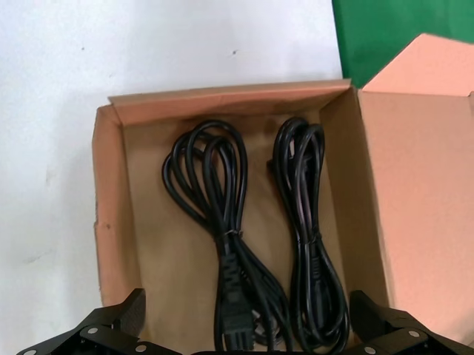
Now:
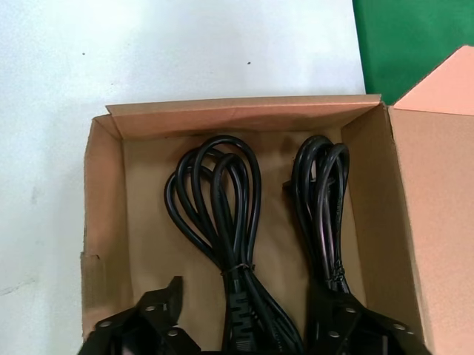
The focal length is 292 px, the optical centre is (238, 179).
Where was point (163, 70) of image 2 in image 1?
[155, 62]
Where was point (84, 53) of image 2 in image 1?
[83, 48]
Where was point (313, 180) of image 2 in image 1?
[291, 157]
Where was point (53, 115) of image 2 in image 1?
[59, 106]
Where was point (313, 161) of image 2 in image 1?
[291, 140]
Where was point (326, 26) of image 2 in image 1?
[305, 14]
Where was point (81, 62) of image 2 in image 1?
[81, 56]
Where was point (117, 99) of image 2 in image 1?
[116, 89]
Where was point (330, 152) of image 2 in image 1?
[306, 132]
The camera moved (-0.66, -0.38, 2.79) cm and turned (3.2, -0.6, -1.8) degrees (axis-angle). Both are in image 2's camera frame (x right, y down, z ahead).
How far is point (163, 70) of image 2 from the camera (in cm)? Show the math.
In image 1: (155, 62)
Lens distortion: small
Corrected for the turn = (155, 62) rotated by (-3.2, 0.6, 1.8) degrees = (163, 78)
Shift in y = 78 - 70 = 8 px, too small to triangulate
Depth ≈ 22.0 cm
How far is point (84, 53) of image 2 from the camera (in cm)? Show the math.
In image 1: (83, 48)
Lens distortion: small
Corrected for the turn = (83, 48) rotated by (-3.2, 0.6, 1.8) degrees = (94, 63)
Shift in x = 94 - 84 = 10 px
Pixels from centre = 94 - 238 = -144 px
Depth = (focal length * move right - pixels from centre * move ahead) / shift = (292 * (-0.66) - (-144) * 2.79) / 10 = (-192.72 - (-401.76)) / 10 = 209.04 / 10 = 20.9 cm
